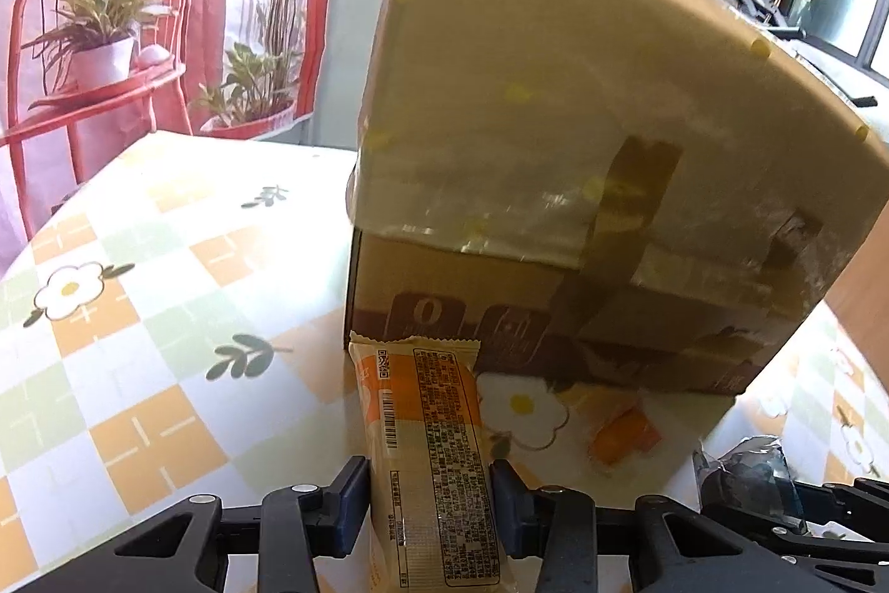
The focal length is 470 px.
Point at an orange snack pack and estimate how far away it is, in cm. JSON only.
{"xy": [433, 545], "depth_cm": 12.7}
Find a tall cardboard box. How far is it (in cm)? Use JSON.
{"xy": [600, 179], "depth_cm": 16.7}
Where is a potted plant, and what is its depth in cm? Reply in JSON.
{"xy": [100, 32], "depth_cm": 50.6}
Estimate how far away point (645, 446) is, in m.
0.245
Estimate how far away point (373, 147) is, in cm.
15.9
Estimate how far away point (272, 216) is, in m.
0.320
